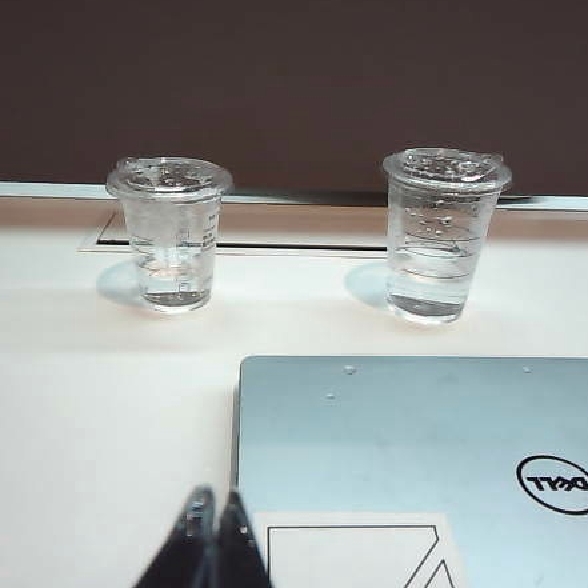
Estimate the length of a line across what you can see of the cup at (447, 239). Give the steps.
True span ≈ 13.9 cm
Edges: (447, 150), (447, 322)
Apparent span = 322 − 150 = 172 px
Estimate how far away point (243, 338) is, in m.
0.461
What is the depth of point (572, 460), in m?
0.324
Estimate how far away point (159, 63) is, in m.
0.646
